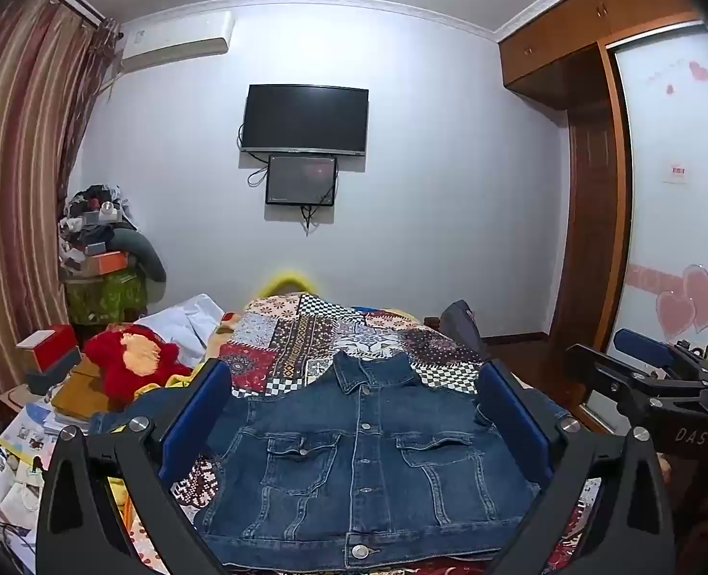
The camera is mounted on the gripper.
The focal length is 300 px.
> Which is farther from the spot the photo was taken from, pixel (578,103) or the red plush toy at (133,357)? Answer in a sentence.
Of pixel (578,103) and the red plush toy at (133,357), the camera is farther from pixel (578,103).
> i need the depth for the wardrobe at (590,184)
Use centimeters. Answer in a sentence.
Seen from the camera, the wardrobe at (590,184) lies at a depth of 164.3 cm.
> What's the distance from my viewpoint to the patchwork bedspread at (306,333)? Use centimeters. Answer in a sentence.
In camera coordinates, the patchwork bedspread at (306,333) has a depth of 91.5 cm.
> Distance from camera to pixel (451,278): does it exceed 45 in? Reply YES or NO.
YES
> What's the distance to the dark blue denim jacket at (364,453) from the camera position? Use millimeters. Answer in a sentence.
Measured from the camera, the dark blue denim jacket at (364,453) is 435 mm away.
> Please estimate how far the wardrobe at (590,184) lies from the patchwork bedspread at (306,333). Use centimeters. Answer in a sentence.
The distance from the wardrobe at (590,184) to the patchwork bedspread at (306,333) is 230.3 cm.
